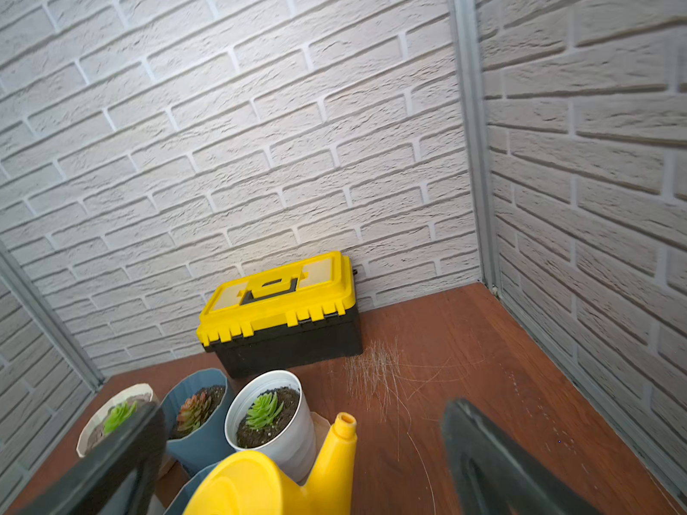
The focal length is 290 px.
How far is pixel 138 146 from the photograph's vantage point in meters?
0.602

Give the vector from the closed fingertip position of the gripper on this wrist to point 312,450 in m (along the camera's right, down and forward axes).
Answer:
(-0.037, 0.226, 0.348)

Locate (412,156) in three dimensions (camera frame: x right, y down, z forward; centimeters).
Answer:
(14.3, -20.4, 64.6)

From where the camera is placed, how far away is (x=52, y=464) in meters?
0.625

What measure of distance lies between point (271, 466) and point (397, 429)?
31.5 centimetres

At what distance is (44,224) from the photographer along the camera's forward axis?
665mm

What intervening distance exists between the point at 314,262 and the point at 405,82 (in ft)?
1.288

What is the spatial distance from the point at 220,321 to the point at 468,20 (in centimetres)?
71.0

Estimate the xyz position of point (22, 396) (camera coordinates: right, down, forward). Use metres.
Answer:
(-0.870, 0.355, 0.679)

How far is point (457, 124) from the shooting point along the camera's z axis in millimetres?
624

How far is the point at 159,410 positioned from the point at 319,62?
24.56 inches

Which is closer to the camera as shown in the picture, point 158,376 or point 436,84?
point 436,84

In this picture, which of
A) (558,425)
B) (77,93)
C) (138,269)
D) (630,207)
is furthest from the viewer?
(138,269)

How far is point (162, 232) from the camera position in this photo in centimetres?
69.2

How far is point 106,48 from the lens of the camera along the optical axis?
1.706 ft

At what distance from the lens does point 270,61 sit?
0.552 m

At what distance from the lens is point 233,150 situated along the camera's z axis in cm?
61.8

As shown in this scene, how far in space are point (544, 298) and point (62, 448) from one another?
115.7 cm

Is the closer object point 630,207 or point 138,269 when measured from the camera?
point 630,207

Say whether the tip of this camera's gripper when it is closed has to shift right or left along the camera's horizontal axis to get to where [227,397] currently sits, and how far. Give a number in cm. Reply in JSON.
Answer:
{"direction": "left", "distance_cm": 18.6}

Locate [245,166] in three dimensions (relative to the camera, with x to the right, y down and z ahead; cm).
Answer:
(-22.6, -19.3, 63.4)

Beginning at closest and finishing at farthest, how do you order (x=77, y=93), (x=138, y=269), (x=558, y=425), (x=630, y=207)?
(x=630, y=207), (x=558, y=425), (x=77, y=93), (x=138, y=269)

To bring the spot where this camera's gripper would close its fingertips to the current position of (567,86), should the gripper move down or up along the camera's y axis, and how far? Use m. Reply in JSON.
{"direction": "up", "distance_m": 0.242}

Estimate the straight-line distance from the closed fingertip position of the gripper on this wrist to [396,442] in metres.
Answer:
0.447

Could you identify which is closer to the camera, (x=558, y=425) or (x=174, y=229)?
(x=558, y=425)

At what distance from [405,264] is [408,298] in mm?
96

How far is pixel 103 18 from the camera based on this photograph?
50.0 centimetres
